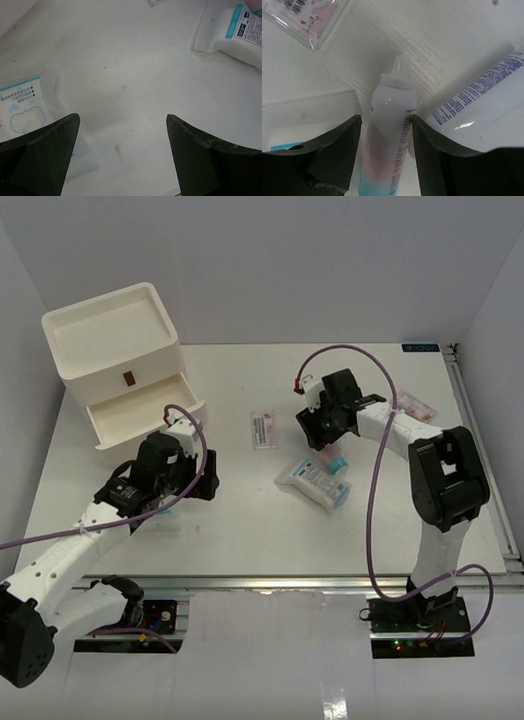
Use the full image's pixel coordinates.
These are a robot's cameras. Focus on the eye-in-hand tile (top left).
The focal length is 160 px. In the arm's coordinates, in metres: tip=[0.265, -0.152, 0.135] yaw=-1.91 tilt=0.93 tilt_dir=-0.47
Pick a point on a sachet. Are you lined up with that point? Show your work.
Sachet: at (22, 104)
Spot straight below the gripper: (112, 111)
Offset right in the picture ≈ -0.120 m
Offset up in the picture ≈ 0.012 m
Picture right, in the arm's axes = (cos(yaw), sin(yaw)) = (cos(-1.91), sin(-1.91)) = (-0.333, -0.943)
Picture up, in the arm's axes = (-sin(yaw), cos(yaw)) = (0.943, -0.333)
Move = offset right * picture right + offset up * picture up = -0.120 * (-0.333, -0.943) + 0.012 * (0.943, -0.333) = (0.051, 0.109) m
New position = tip + move = (0.265, -0.152) + (0.051, 0.109) = (0.316, -0.043) m
Distance to move = sqrt(0.051^2 + 0.109^2) = 0.120 m
Lined up (within 0.02 m)? 0.120 >= 0.02, so no
